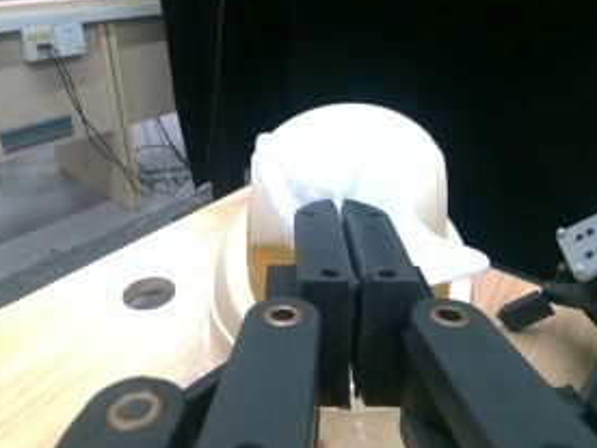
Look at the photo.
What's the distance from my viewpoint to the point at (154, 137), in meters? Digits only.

2.22

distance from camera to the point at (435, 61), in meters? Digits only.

0.97

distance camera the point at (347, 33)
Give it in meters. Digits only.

1.12

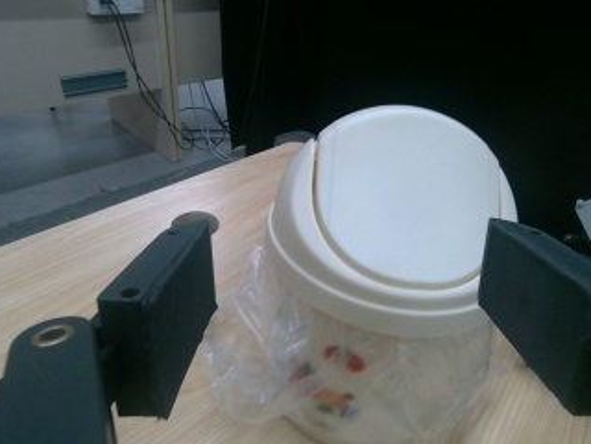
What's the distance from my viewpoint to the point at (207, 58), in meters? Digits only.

1.63

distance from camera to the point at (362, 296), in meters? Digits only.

0.17

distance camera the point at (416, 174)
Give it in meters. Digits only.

0.19

